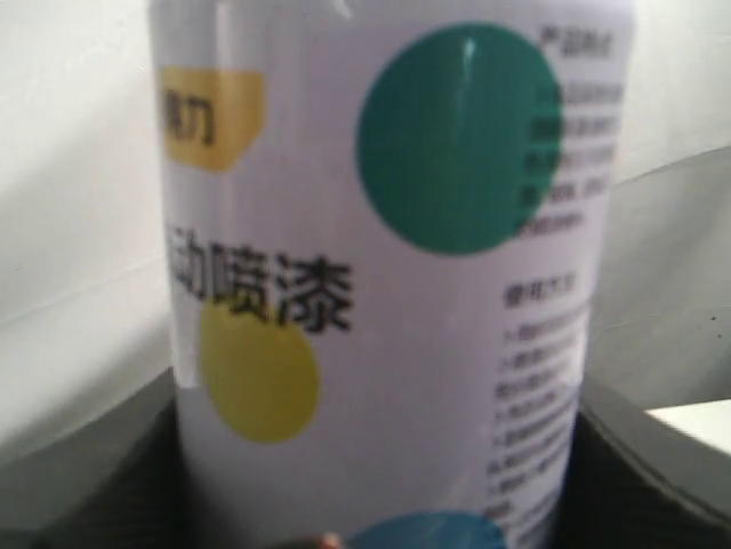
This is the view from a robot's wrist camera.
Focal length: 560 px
true distance the point at <40, 353> to the spray can at <377, 287>: 0.732 meters
range to the spray can at <377, 287>: 0.063 meters
sensor-to-point at <157, 339> distance: 0.697 meters
the point at <40, 353> observed depth: 0.674 meters
the point at <727, 404> to the point at <367, 469> depth separation: 0.495 meters
the point at <82, 504> ↔ the point at <410, 428> distance: 0.038 meters
